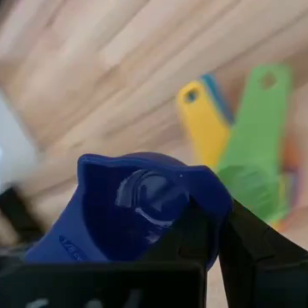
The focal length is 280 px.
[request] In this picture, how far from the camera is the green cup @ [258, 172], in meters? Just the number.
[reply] 0.211
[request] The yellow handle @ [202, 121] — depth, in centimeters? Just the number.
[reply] 22.6
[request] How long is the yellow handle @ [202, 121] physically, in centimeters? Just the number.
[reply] 6.5
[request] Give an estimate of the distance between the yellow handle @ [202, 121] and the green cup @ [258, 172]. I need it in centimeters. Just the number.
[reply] 6.0
